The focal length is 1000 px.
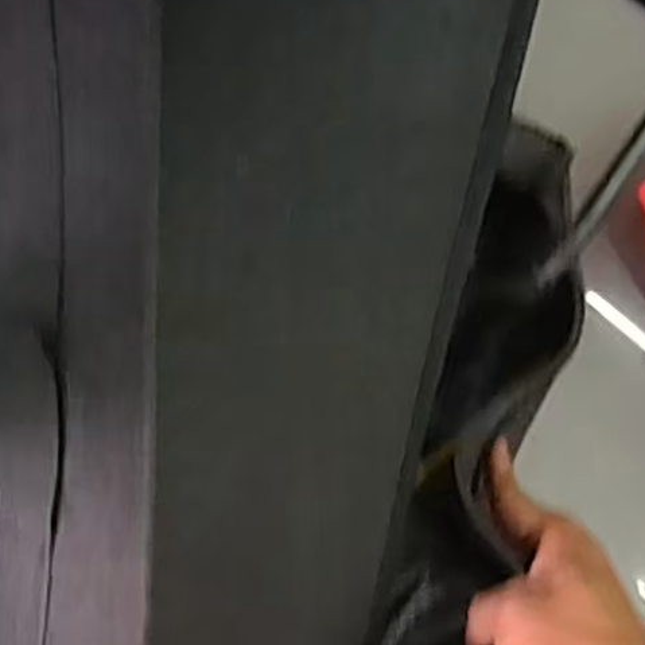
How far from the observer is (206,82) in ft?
1.097

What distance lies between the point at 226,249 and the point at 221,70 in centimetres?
6.0

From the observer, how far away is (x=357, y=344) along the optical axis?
0.404m

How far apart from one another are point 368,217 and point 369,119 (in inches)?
1.45

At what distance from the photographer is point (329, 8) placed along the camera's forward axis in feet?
1.151

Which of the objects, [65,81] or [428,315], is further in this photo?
[428,315]

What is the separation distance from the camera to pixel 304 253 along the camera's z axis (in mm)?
379

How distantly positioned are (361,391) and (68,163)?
0.144 meters

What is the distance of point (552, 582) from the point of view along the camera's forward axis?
412 millimetres

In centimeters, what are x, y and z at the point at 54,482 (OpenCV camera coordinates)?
(-10.6, 6.4, 40.0)

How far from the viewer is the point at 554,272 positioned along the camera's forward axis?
0.399 metres

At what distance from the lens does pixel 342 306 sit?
39.3 centimetres

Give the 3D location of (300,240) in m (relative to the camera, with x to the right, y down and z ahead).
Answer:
(-0.008, -0.030, 0.377)

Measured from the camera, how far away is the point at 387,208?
15.32 inches

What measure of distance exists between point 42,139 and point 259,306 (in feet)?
0.324

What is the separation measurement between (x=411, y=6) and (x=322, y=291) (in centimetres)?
10.8

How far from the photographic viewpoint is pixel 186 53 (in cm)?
32.6

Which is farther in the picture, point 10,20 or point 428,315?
point 428,315

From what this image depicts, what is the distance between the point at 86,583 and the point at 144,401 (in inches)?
3.83

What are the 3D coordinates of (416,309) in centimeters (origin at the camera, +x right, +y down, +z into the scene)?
(3.9, -0.5, 41.2)
